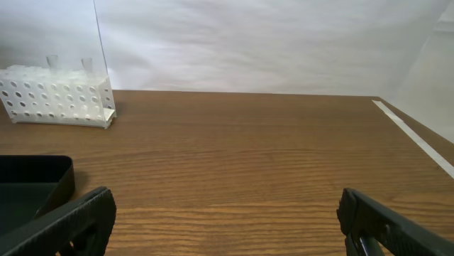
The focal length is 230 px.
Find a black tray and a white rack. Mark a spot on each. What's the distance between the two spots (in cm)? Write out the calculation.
Black tray: pixel (37, 176), depth ≈ 30.9 cm
White rack: pixel (62, 97), depth ≈ 40.9 cm
Difference in the image plane ≈ 12.8 cm
Depth difference = 40.9 − 30.9 = 10.0 cm
Total distance = √(difference in the image plane² + depth difference²) = √(12.8² + 10.0²) = 16.2 cm
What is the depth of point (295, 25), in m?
0.560
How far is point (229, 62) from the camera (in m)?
0.592
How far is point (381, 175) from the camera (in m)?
0.389
